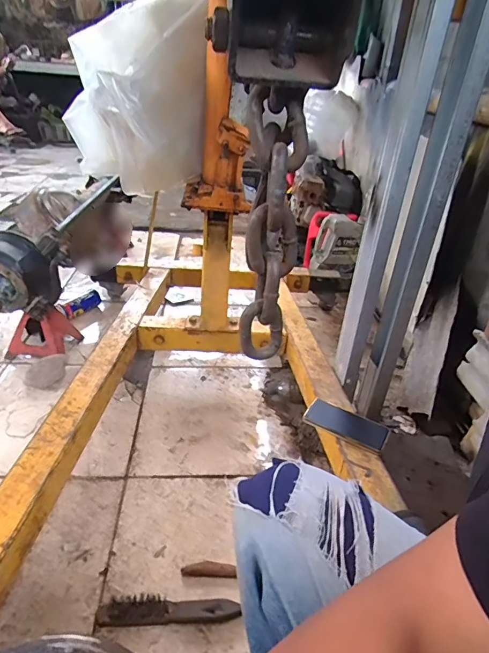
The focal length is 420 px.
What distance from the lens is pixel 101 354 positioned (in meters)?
1.01

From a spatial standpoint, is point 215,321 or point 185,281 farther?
point 185,281

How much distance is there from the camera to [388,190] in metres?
0.75

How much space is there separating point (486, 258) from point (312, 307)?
0.62 meters

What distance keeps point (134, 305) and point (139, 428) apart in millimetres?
373

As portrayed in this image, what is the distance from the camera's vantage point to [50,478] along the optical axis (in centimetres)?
71.5

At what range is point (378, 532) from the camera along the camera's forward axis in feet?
1.35

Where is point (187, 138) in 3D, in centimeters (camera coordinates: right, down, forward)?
(-12.0, -39.8, 89.6)

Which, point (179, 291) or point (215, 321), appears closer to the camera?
point (215, 321)

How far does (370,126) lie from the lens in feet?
5.11

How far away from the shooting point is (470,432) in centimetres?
100.4

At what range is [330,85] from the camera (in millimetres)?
233

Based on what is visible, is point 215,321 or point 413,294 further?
point 215,321

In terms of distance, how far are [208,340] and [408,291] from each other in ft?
1.76

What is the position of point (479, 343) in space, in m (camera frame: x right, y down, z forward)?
(0.486, 0.036, 0.873)

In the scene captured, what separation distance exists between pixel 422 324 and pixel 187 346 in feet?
2.34

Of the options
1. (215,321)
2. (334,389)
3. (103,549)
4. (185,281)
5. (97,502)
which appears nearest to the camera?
(103,549)

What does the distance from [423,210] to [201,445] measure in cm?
71.0

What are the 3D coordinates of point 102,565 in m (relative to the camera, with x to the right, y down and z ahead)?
(-0.255, 0.430, 0.760)

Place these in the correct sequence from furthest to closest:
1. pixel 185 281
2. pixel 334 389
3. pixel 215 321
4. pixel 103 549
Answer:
pixel 185 281
pixel 215 321
pixel 334 389
pixel 103 549

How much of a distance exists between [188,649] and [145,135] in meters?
0.88

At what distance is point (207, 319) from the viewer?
1.15 metres

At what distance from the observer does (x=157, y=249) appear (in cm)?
204.1
